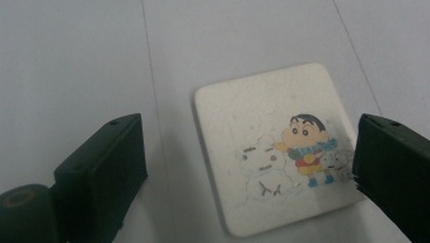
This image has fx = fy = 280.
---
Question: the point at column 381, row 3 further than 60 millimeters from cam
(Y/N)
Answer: Y.

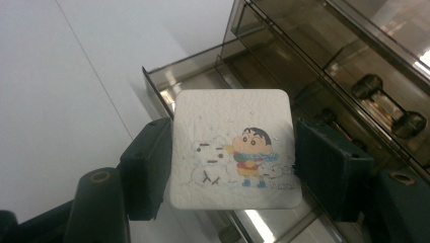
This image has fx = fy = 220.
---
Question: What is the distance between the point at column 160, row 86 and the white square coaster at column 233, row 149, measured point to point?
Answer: 117 millimeters.

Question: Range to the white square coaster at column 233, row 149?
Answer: 87 millimeters.

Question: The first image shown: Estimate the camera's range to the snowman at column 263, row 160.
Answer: 101 millimeters.

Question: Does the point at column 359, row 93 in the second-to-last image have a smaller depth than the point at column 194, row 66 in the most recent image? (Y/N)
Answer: Y.

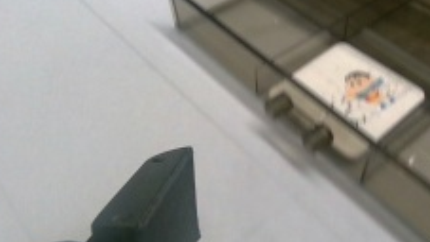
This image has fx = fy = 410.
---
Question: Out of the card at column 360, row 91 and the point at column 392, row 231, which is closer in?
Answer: The point at column 392, row 231.

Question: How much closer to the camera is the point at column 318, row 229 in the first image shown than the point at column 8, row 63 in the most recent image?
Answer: 152 millimeters.

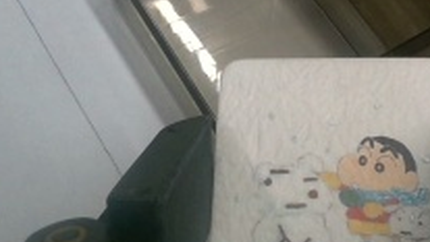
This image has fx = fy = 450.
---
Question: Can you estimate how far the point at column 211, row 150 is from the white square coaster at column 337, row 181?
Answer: 26 millimeters.

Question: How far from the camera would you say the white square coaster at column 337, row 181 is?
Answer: 84 millimeters.

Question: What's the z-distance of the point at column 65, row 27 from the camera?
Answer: 169 millimeters.

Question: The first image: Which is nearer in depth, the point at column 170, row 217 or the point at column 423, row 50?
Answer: The point at column 170, row 217.

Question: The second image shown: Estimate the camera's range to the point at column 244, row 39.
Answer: 173 millimeters.

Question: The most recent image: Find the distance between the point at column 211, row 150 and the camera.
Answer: 93 millimeters.

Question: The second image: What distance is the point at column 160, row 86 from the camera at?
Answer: 184 millimeters.

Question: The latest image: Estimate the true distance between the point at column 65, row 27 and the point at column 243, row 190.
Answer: 109 millimeters.

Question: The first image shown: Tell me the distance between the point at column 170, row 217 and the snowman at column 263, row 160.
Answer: 40 millimeters.

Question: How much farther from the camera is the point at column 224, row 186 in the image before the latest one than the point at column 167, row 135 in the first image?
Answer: 71 millimeters.

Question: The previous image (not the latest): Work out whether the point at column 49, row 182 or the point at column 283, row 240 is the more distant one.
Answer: The point at column 49, row 182.

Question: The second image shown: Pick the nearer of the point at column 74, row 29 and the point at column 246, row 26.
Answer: The point at column 246, row 26.

